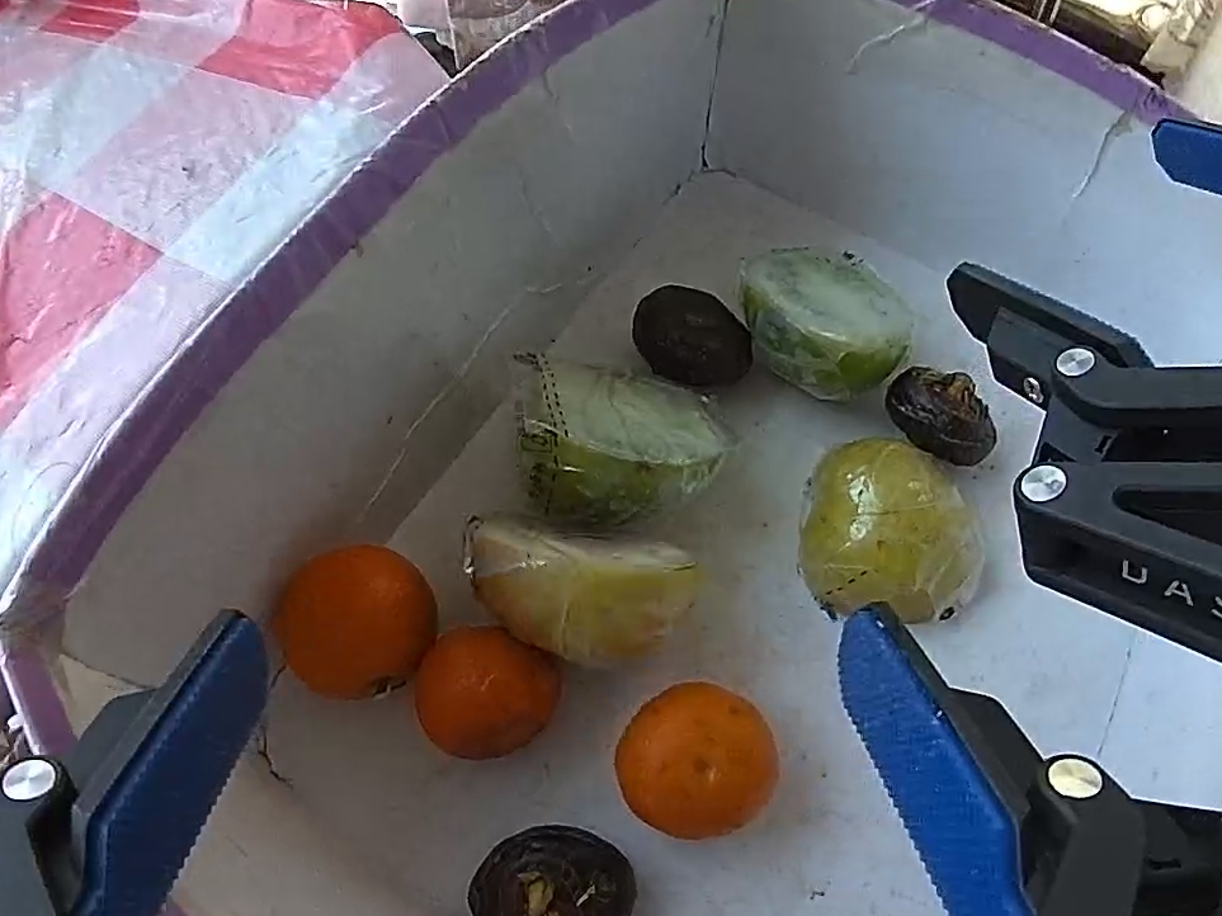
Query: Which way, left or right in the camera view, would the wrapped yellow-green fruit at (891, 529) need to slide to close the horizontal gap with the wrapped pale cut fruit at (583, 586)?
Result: Left
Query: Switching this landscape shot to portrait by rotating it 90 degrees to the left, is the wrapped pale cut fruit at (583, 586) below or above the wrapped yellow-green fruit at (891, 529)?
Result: Below
